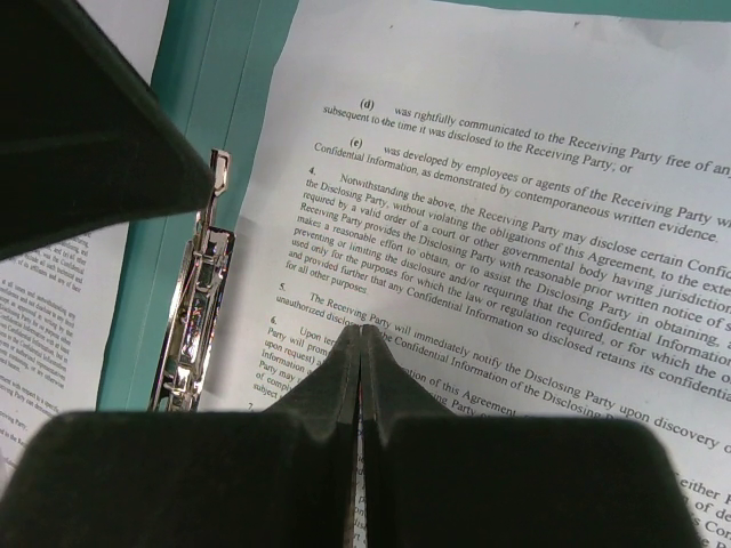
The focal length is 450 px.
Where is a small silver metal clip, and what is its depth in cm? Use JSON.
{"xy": [207, 259], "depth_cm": 16.9}
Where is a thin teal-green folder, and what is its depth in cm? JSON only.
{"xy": [222, 46], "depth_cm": 17.9}
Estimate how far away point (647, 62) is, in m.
0.123
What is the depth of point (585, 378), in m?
0.128
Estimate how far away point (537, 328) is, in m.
0.133
